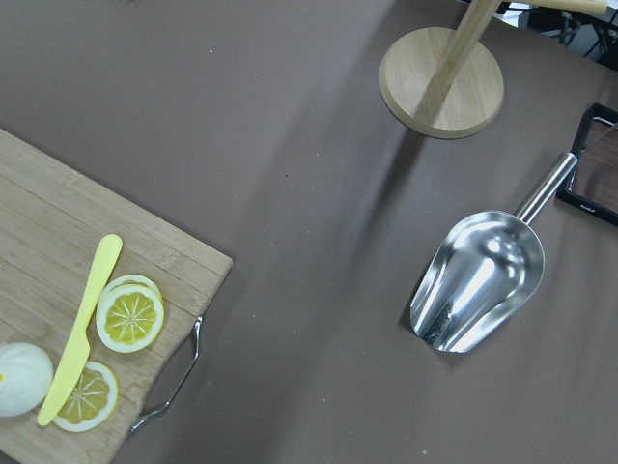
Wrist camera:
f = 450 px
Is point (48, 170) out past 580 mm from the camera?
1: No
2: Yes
1: No
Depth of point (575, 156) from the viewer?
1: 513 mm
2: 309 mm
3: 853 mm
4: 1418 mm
1: 513 mm
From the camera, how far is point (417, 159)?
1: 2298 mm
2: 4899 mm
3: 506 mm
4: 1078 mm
3: 506 mm
